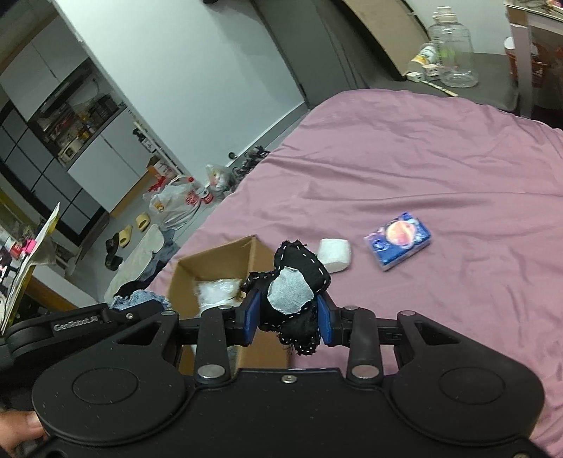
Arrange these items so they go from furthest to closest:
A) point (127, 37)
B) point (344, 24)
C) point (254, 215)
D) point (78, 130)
point (78, 130), point (127, 37), point (344, 24), point (254, 215)

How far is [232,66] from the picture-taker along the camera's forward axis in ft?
4.188

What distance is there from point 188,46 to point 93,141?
1.459m

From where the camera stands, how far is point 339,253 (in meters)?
0.336

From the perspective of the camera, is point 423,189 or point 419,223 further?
point 423,189

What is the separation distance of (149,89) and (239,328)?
1427 millimetres

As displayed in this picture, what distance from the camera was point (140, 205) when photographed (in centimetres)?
202.2

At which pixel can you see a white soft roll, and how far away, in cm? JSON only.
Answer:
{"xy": [334, 254], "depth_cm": 33.5}

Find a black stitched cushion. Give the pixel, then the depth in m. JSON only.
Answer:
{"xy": [299, 278], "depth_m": 0.133}

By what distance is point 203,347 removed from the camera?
0.067 metres

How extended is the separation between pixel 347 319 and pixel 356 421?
57 millimetres

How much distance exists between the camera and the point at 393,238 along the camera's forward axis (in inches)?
12.09

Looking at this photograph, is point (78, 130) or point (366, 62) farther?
point (78, 130)

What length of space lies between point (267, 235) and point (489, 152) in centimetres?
41.3

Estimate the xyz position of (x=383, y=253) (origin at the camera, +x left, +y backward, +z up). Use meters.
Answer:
(-0.114, -0.303, -0.026)

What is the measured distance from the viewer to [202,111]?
130.0cm

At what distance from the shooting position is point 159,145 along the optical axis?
147.0 cm

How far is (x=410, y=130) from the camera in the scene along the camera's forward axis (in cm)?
44.1

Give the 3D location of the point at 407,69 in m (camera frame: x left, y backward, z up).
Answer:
(-0.369, -0.642, 0.504)

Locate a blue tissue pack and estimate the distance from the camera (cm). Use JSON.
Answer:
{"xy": [398, 240], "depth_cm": 30.2}
